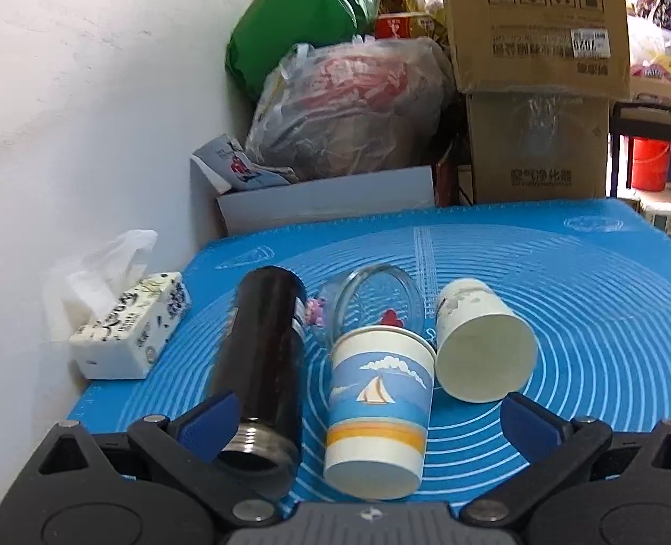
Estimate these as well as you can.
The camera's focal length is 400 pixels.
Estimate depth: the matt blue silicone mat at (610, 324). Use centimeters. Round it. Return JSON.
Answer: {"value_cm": 28}
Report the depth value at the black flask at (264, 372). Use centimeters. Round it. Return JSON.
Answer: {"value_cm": 24}
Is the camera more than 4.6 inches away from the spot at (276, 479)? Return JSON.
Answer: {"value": true}
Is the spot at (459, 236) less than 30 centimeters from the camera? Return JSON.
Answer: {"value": false}
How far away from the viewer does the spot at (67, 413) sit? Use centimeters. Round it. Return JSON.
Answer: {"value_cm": 33}
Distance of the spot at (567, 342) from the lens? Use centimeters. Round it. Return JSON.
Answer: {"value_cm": 28}
